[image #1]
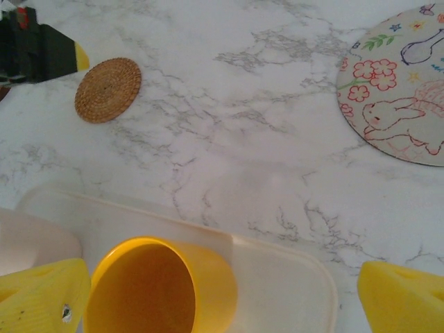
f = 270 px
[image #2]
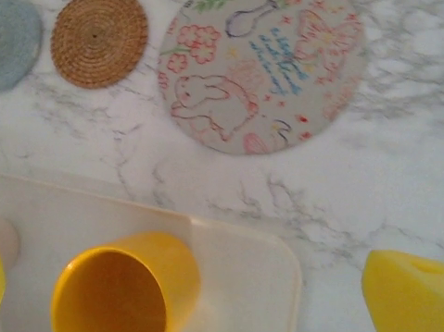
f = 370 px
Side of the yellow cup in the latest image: left.
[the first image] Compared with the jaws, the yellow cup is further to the left in the image.
